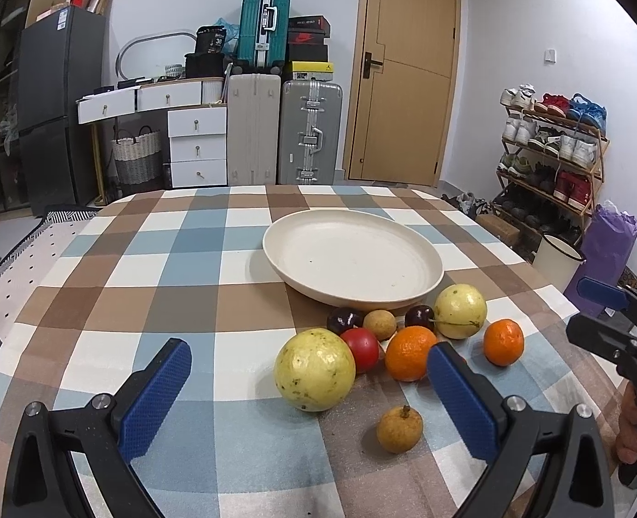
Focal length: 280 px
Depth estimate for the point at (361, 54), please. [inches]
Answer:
approx. 82.2 inches
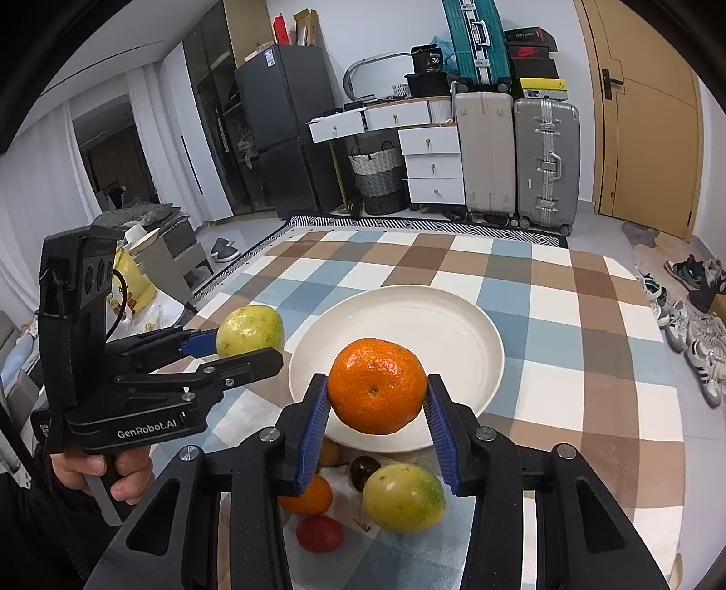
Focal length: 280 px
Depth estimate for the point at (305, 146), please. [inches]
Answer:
approx. 79.0 inches
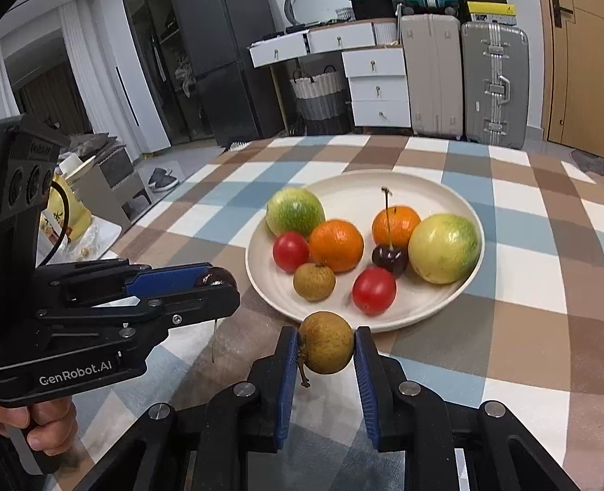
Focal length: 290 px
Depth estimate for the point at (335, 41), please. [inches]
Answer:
approx. 58.9 inches
